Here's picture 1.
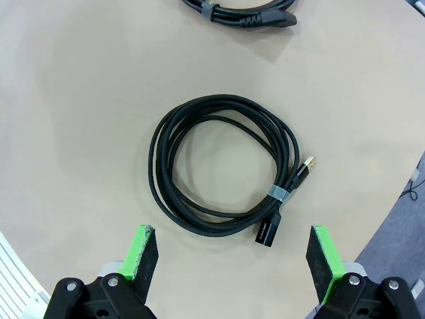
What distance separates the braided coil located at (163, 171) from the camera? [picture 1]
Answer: 9.6 in
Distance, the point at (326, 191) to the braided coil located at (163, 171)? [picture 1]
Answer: 6.2 in
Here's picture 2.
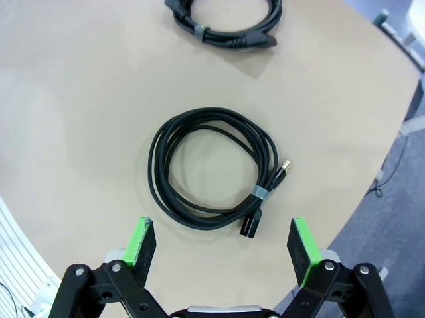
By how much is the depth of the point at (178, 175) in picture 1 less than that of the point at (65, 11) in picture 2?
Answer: 1.6 in
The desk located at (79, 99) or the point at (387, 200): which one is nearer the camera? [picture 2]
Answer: the desk located at (79, 99)
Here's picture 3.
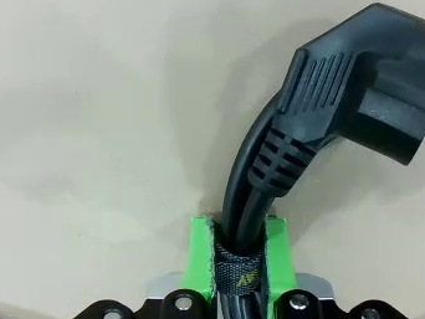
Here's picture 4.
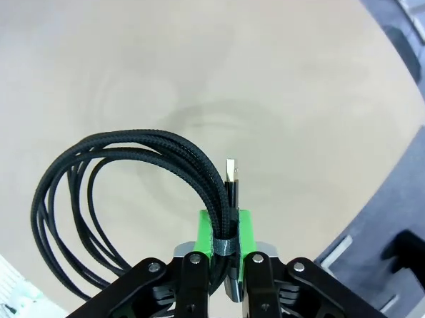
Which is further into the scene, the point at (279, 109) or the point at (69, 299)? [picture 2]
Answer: the point at (279, 109)
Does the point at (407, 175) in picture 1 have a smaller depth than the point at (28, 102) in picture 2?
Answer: yes
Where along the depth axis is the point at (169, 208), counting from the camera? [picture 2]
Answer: 9.8 in
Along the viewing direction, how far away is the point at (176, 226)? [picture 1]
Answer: 10.2 in
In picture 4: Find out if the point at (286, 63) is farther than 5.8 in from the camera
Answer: yes
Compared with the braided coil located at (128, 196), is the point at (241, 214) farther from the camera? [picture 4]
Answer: no
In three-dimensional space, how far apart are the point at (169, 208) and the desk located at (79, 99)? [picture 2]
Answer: 7.6 in
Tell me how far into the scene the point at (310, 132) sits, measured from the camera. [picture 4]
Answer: 10.9 in
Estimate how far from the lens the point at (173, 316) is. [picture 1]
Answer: 9.8 in
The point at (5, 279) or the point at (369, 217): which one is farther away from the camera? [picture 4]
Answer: the point at (369, 217)
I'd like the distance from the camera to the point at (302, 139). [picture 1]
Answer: 10.1 in
